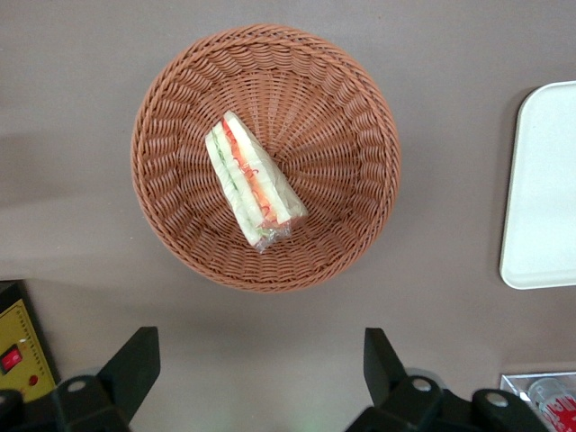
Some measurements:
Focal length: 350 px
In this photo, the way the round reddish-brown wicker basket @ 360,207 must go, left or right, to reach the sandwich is left.
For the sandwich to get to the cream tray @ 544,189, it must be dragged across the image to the right.
